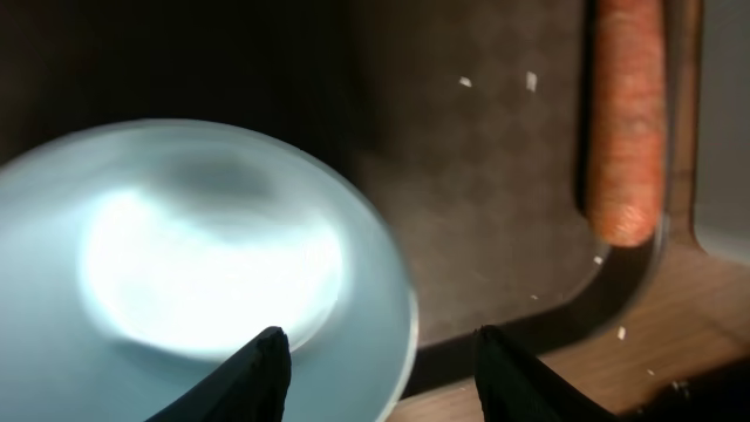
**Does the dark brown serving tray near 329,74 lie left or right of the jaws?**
left

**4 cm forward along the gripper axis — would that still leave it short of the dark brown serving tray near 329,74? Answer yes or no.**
yes

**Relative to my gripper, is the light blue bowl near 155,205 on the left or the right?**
left

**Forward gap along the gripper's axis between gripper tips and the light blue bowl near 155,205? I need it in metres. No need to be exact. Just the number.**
0.04

